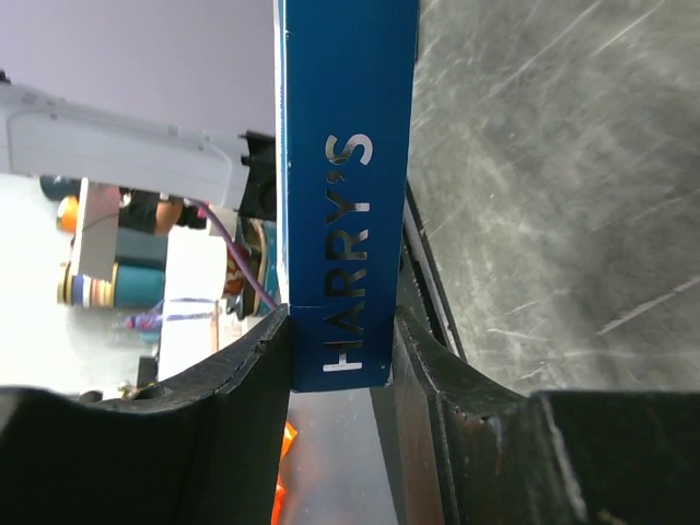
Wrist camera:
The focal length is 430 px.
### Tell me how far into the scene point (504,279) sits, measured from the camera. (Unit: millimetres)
298 millimetres

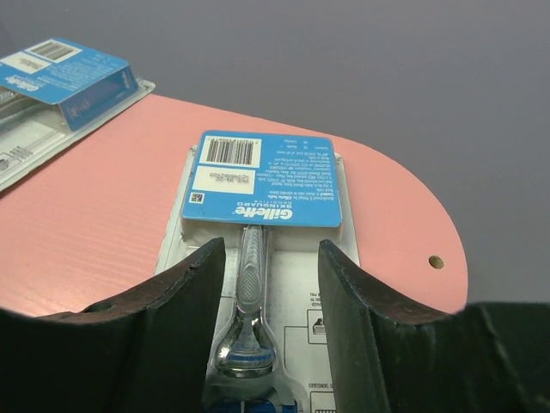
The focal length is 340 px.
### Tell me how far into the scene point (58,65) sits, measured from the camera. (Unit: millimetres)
244 millimetres

